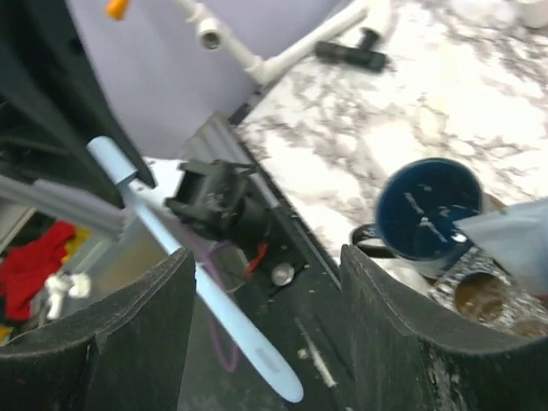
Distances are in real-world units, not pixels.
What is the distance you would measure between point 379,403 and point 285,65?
66.9 cm

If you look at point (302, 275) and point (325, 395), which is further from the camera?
point (302, 275)

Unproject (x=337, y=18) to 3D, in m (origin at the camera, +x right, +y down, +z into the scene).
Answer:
(0.097, -0.288, 0.645)

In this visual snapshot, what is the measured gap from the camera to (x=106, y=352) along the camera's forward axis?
0.250 feet

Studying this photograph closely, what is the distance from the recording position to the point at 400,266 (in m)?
0.448

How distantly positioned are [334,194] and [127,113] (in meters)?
0.398

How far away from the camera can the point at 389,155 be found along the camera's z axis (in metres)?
0.513

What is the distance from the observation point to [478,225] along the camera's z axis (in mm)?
234

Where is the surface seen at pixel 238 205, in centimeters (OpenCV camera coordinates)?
(-4.1, 0.0, 50.5)

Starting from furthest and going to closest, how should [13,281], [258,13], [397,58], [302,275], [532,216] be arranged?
[13,281] → [258,13] → [397,58] → [302,275] → [532,216]

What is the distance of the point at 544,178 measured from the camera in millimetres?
394

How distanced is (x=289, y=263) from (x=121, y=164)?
13.61 inches

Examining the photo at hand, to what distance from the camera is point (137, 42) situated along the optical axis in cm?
65.3

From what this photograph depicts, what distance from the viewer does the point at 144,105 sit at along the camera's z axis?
2.367 ft

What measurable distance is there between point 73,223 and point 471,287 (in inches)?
27.05

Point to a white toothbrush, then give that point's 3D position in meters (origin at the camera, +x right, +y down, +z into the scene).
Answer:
(205, 290), at (-0.038, 0.048, 0.238)

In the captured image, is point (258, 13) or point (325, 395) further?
point (258, 13)

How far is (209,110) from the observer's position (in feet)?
2.557
